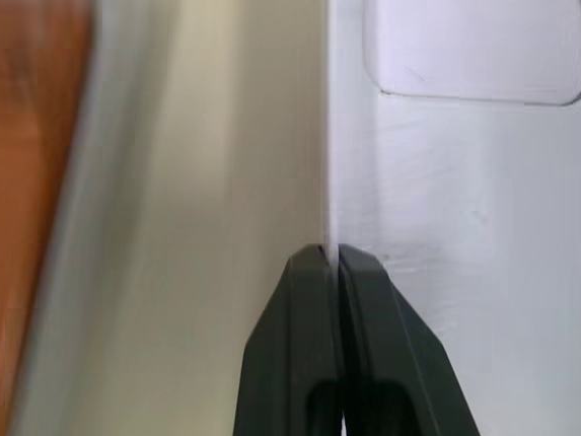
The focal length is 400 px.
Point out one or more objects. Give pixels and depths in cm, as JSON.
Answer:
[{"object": "lid", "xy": [480, 166], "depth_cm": 11.3}]

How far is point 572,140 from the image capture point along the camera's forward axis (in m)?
0.119

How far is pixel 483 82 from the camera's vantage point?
0.382 feet

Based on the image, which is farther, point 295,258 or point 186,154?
point 186,154

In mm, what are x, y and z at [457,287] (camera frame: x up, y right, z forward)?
(-19, 45, 106)

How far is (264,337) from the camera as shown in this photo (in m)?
0.065

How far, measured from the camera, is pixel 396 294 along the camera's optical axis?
7.1cm

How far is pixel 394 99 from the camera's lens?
4.52 inches

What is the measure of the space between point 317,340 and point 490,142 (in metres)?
0.085

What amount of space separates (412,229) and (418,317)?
44mm

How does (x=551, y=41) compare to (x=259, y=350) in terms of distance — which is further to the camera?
(x=551, y=41)

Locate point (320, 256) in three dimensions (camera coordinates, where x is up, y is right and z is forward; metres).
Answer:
(-0.008, 0.006, 0.084)

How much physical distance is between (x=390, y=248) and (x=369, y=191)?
0.017m

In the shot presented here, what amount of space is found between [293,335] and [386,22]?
0.097 meters

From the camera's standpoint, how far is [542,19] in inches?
4.87

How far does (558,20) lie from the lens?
4.89 inches

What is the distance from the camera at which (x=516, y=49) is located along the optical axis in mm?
120
